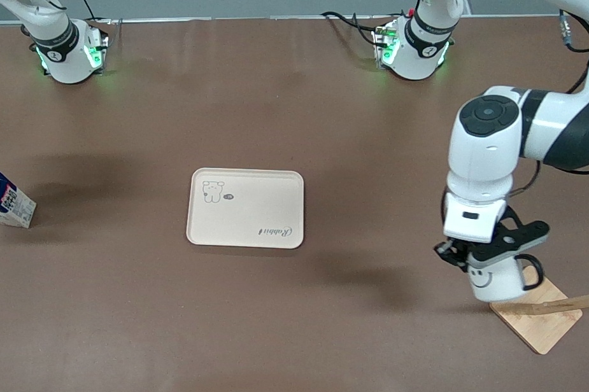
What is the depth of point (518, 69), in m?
1.28
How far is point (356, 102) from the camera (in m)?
1.24
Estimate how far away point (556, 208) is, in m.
1.12
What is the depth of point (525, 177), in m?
1.15
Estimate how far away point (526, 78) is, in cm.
127.2
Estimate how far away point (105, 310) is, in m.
1.05
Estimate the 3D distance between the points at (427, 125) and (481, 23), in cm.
44.5
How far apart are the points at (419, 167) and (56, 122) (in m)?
1.05
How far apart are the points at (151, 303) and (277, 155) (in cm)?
52.6
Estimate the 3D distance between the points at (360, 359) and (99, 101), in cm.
102.2
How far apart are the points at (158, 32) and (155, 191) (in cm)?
55.2
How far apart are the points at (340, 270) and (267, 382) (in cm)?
32.6
